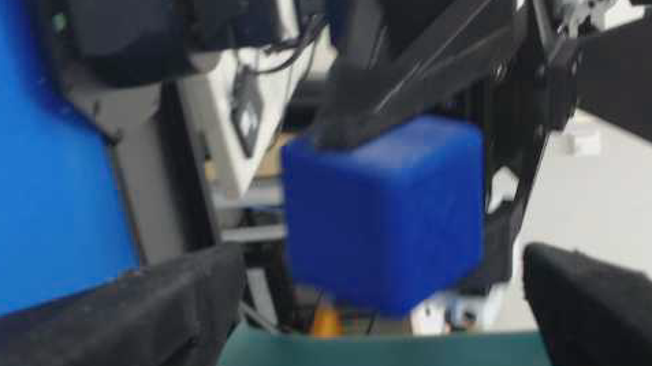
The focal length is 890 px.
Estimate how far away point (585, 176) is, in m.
3.049
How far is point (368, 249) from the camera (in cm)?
21.9
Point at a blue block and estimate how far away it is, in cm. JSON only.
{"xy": [384, 215], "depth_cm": 21.3}
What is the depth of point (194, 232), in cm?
86.5
